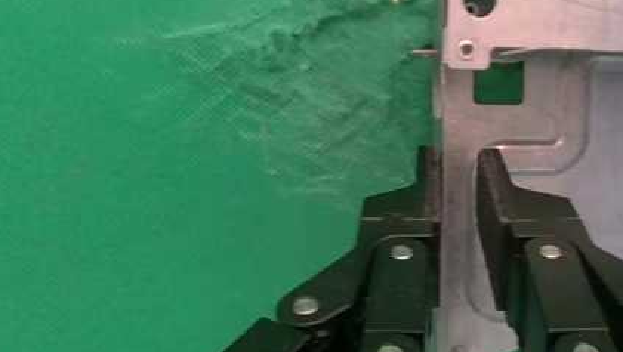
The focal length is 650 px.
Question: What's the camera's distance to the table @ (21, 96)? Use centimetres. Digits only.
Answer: 18.3

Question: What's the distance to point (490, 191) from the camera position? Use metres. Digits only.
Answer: 0.132

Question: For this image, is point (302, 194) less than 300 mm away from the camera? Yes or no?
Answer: Yes

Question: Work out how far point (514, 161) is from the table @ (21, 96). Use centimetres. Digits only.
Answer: 13.2

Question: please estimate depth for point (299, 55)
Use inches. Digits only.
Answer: 7.0

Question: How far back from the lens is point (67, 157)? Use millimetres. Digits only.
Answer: 183

